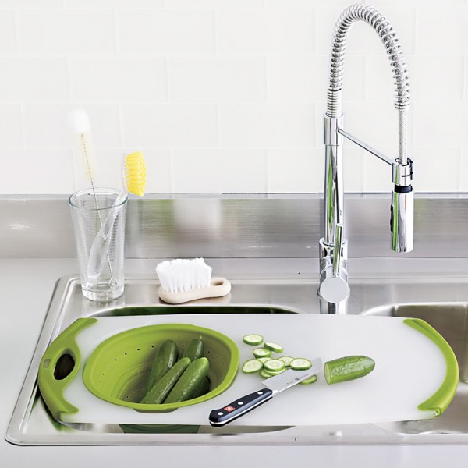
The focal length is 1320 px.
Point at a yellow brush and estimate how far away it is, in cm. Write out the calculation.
Position in the image: (106, 228)
Edges: (89, 276), (142, 153)
Size in the image = √((142 - 89)² + (276 - 153)²) = 134 px
Actual size ≈ 20.7 cm
Depth = focal length · actual size / size in the image = 1320 · 20.7 / 134 = 203.9 cm
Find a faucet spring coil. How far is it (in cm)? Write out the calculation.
Position in the image: (388, 46)
Edges: (341, 115), (363, 4)
Size in the image = √((363 - 341)² + (115 - 4)²) = 113 px
Actual size ≈ 15.6 cm
Depth = focal length · actual size / size in the image = 1320 · 15.6 / 113 = 182.2 cm
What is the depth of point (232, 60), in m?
2.099
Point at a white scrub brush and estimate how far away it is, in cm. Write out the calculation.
Position in the image: (189, 281)
Edges: (157, 277), (230, 285)
Size in the image = √((230 - 157)² + (285 - 277)²) = 73 px
Actual size ≈ 11.3 cm
Depth = focal length · actual size / size in the image = 1320 · 11.3 / 73 = 204.3 cm
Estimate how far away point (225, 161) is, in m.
2.147
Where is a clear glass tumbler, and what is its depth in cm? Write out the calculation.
Position in the image: (100, 241)
Edges: (97, 188), (103, 300)
Size in the image = √((103 - 97)² + (300 - 188)²) = 112 px
Actual size ≈ 17.2 cm
Depth = focal length · actual size / size in the image = 1320 · 17.2 / 112 = 202.7 cm
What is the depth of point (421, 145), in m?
2.127
